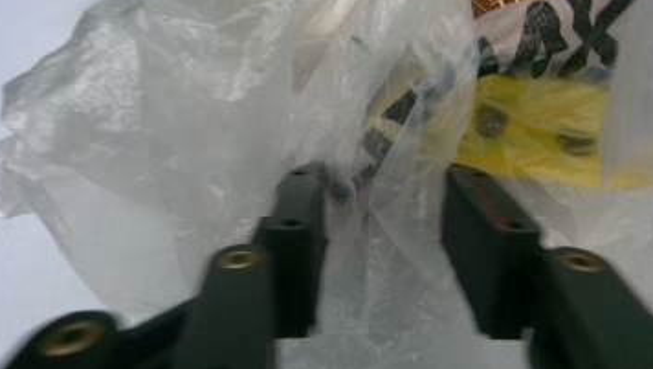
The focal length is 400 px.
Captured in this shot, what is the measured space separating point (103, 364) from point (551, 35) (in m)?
0.121

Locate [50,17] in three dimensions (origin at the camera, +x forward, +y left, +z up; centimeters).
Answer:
(26.9, 18.3, 11.1)

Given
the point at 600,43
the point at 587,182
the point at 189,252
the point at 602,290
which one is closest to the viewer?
the point at 602,290

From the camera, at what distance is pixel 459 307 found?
12.0 centimetres

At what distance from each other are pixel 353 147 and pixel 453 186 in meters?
0.029

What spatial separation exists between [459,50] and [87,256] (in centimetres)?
15.7

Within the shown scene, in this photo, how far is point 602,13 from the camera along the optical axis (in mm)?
102

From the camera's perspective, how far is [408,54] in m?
0.105

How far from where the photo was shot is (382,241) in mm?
117

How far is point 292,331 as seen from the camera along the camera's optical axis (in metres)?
0.080

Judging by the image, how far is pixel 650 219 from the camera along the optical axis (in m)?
0.125

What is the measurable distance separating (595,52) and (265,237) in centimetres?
10.3

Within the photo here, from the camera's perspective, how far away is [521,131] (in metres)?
0.122

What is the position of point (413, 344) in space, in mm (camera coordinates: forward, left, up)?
(123, -27, -49)

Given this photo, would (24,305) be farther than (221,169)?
Yes

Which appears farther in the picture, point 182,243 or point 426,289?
point 182,243

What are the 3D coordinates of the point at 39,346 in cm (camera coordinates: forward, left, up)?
(5.4, 3.7, -2.1)

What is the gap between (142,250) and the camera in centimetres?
16.0

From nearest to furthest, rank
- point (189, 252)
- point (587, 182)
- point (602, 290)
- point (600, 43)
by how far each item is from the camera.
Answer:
point (602, 290)
point (600, 43)
point (587, 182)
point (189, 252)

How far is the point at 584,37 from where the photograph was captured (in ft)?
0.341

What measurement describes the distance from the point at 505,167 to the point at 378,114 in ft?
0.172

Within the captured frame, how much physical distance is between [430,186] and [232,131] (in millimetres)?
65
